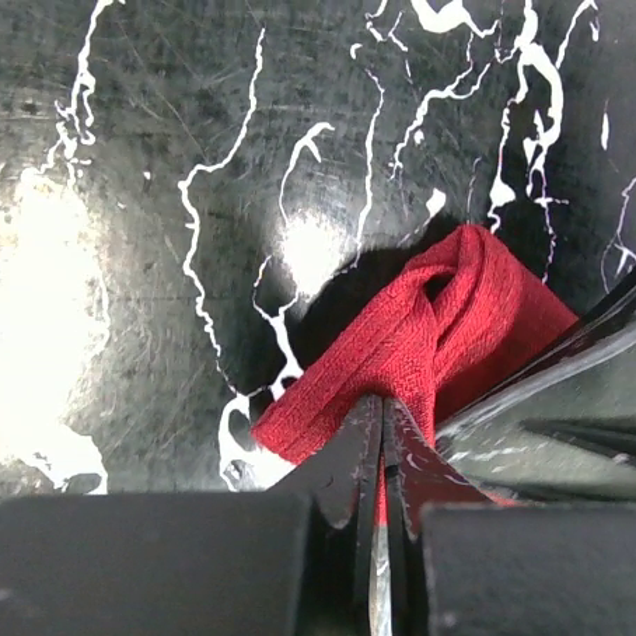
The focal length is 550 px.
L/R of the red cloth at (426, 350) w.r.t. gripper: Right
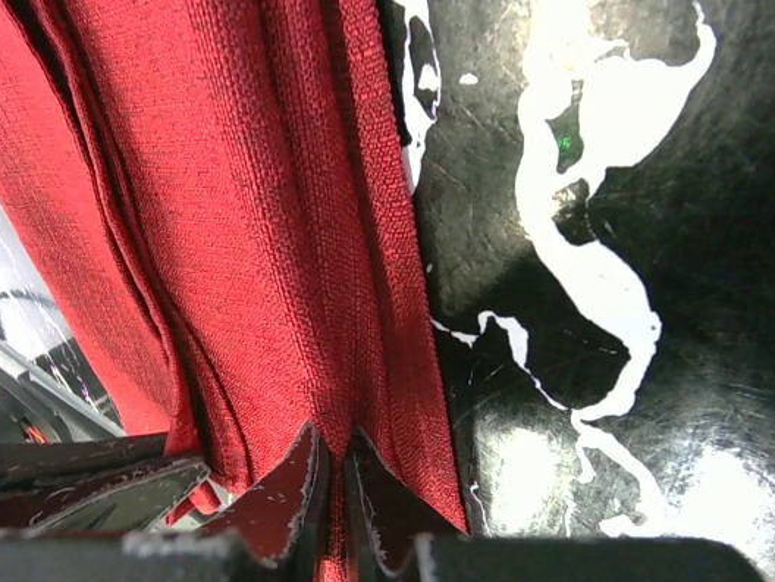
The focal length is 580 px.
L/R of the red cloth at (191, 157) w.r.t. gripper: Left
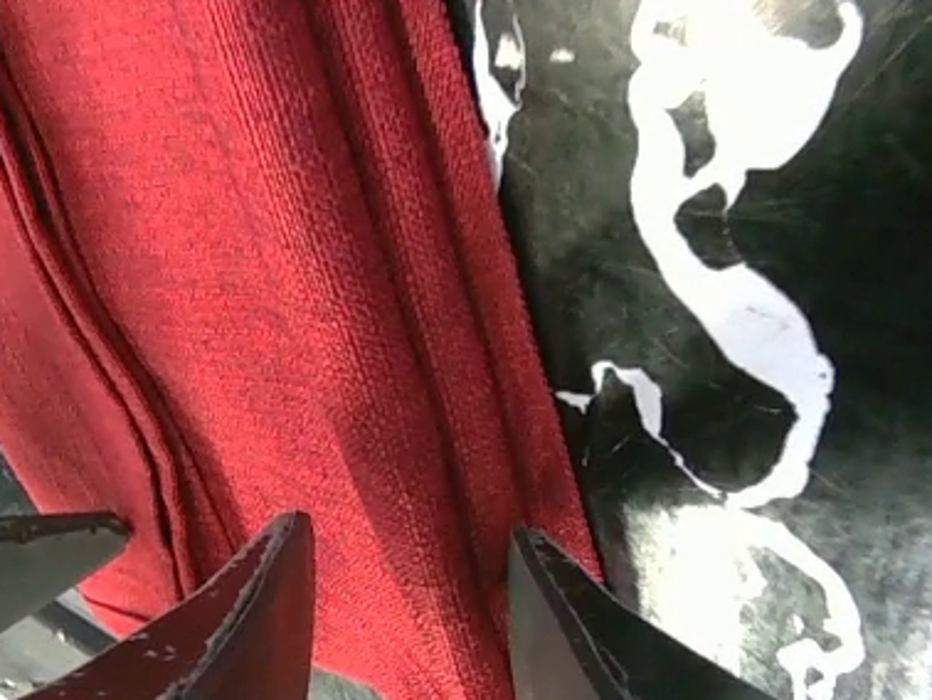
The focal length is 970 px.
L/R of the red cloth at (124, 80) w.r.t. gripper: Left
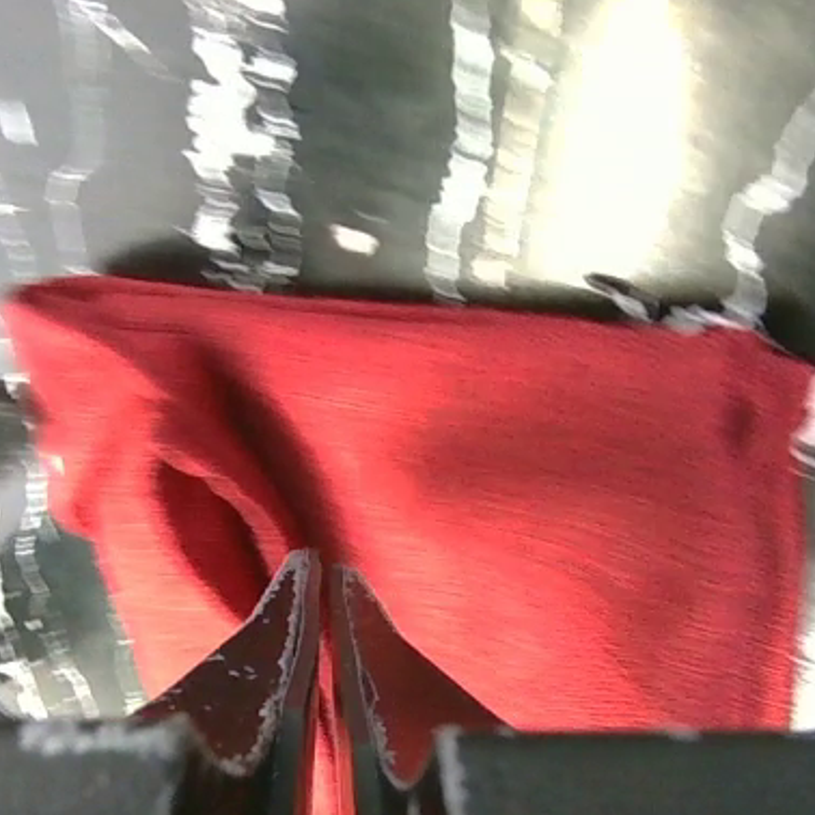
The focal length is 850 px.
L/R of the red cloth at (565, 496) w.r.t. gripper: Right
